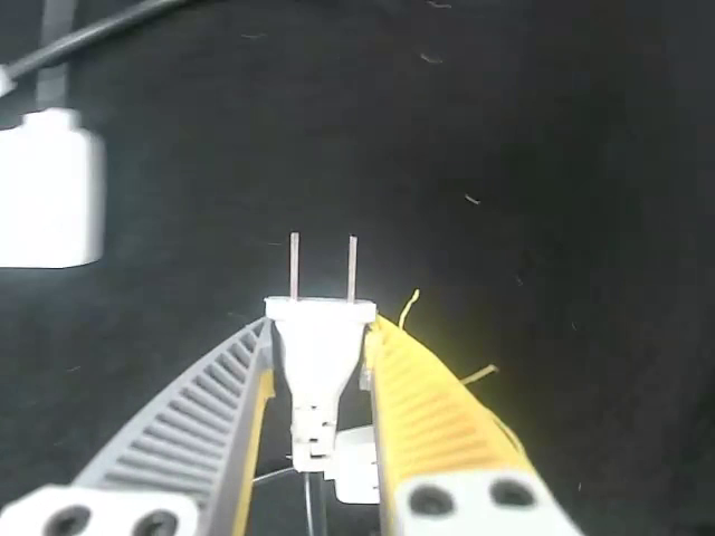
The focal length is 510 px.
Which has more distance from the camera: the white plug at x=321, y=362 or the black tabletop at x=536, y=168? Return JSON.

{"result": "black tabletop"}

Less than 10 cm between the lens and pixel x=63, y=517? Return JSON.

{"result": true}

Is distance camera to pixel x=104, y=19 smaller than 10 cm? Return JSON.

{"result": false}

Measure pixel x=636, y=415 to the black tabletop at x=536, y=168, straight line. (Unit: centimetres) Return JSON.

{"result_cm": 13.6}

Tell me: pixel x=99, y=50 or pixel x=571, y=191, which is nearer the camera? Return JSON.

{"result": "pixel x=99, y=50"}

What's the camera depth reading for pixel x=651, y=126, in centimetres? Return JSON.

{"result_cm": 23.4}

